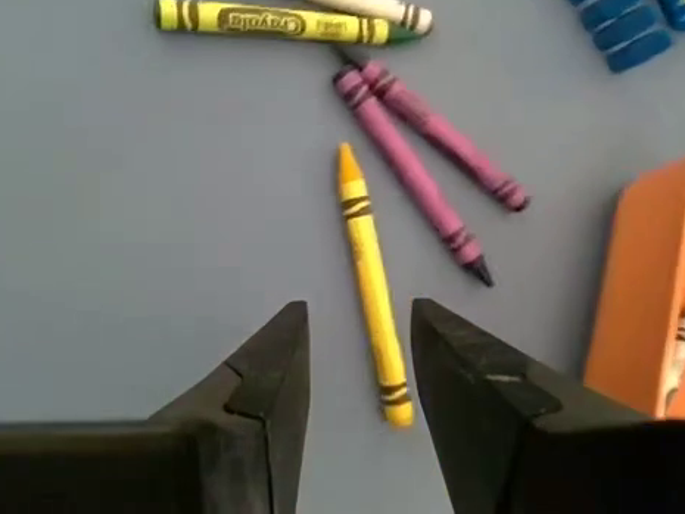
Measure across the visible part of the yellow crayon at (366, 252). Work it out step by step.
True span ≈ 9.3 cm
Edge pixels: (344, 143), (401, 426)
Span in the image = √((401 − 344)² + (426 − 143)²) = 289 px
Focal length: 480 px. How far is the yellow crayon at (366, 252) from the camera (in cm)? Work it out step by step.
Distance = focal length × true span ÷ span in the image = 480 × 9.3 ÷ 289 = 15.4 cm
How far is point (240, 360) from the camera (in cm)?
7.4
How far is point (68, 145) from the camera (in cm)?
13.2
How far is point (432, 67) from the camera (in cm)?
18.1
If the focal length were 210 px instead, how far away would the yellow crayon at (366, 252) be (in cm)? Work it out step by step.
Distance = focal length × true span ÷ span in the image = 210 × 9.3 ÷ 289 = 6.8 cm
